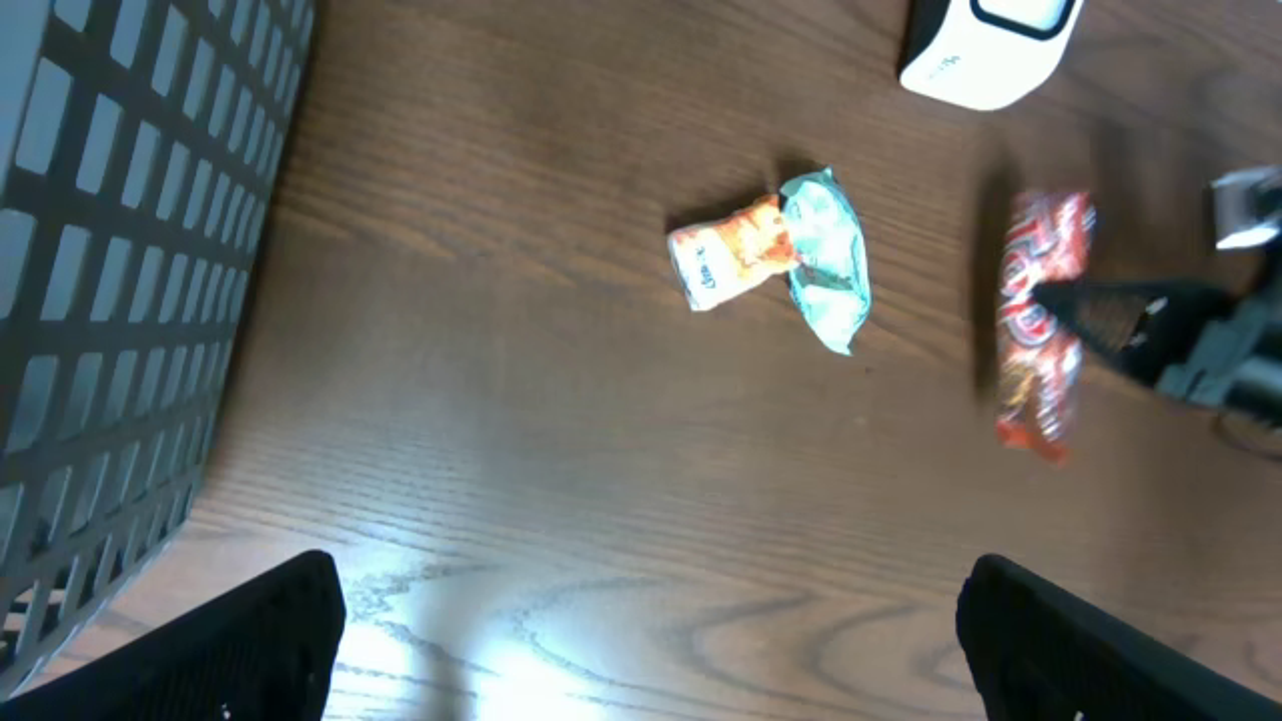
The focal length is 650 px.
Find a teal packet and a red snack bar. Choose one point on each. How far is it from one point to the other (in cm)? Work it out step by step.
Teal packet: pixel (830, 283), depth ≈ 41.4 cm
Red snack bar: pixel (1048, 239), depth ≈ 42.7 cm
Offset in the image plane ≈ 15.2 cm
Depth offset = 42.7 - 41.4 = 1.3 cm
Distance = √(offset in the image plane² + depth offset²) = √(15.2² + 1.3²) = 15.3 cm
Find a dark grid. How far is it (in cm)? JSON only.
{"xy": [101, 461], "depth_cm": 21.8}
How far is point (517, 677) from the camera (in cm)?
41.2
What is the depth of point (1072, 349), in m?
0.433
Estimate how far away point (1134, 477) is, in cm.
51.3
